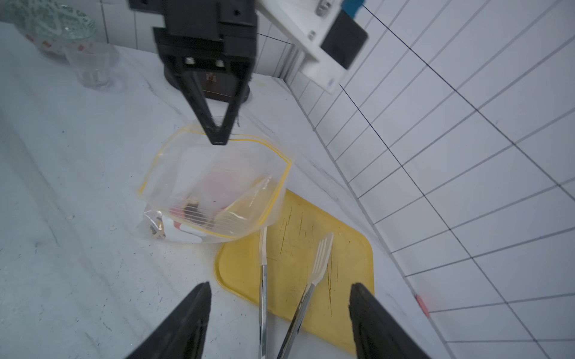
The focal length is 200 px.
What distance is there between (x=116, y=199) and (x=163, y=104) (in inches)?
8.98

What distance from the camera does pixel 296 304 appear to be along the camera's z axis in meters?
0.33

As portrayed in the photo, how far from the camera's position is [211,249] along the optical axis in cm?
32.0

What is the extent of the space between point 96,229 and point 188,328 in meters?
0.29

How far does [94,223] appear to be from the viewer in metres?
0.27

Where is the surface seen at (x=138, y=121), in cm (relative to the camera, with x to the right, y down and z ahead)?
(-27.3, -10.5, 38.9)

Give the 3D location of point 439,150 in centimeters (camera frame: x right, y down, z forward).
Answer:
(33.5, -5.8, 42.0)

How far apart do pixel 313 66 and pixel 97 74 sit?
1.439 ft

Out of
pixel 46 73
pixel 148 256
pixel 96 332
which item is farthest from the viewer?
pixel 46 73

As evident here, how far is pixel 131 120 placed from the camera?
15.06 inches

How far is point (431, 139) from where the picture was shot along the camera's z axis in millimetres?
430

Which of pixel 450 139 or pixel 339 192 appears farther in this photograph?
pixel 339 192

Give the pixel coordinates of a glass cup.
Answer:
(93, 65)

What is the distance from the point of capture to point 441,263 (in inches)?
17.06

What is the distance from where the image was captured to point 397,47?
0.47 metres

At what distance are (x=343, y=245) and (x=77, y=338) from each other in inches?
16.74

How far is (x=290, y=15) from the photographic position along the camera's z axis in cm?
13.5

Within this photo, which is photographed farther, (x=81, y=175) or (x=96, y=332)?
(x=81, y=175)
